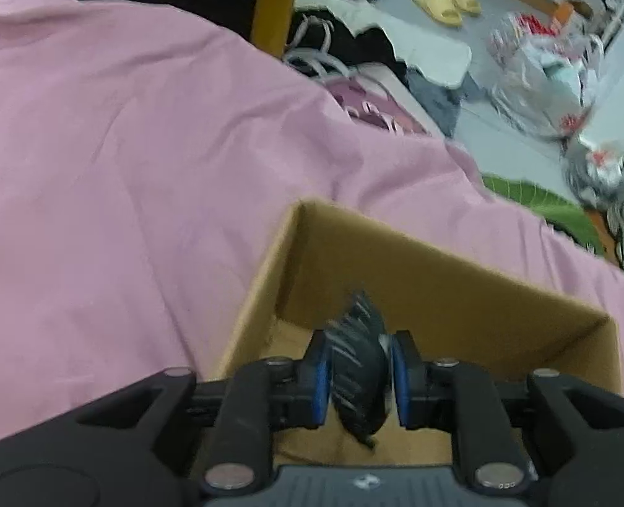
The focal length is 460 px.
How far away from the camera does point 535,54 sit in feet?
3.334

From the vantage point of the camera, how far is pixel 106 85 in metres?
0.313

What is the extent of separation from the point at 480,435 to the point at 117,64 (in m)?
0.362

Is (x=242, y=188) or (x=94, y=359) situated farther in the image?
(x=242, y=188)

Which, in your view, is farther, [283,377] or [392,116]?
[392,116]

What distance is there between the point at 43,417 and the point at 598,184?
3.869 feet

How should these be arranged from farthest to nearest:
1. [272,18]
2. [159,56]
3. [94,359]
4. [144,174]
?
[272,18], [159,56], [144,174], [94,359]

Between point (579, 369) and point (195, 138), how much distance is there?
267 mm

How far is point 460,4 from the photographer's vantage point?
1518 millimetres

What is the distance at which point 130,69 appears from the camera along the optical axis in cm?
32.4

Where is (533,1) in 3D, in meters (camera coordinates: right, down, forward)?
(1.030, -1.207, 1.772)

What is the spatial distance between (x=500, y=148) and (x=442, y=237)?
93.6cm

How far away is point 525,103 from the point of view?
1089 millimetres

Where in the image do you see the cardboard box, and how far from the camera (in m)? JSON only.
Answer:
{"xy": [433, 288], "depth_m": 0.192}

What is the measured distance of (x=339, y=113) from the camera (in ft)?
1.084

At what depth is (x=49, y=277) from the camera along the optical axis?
23.0cm

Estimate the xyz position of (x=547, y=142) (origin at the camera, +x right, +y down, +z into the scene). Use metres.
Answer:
(0.660, -0.313, 1.151)

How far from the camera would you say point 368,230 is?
0.180 meters
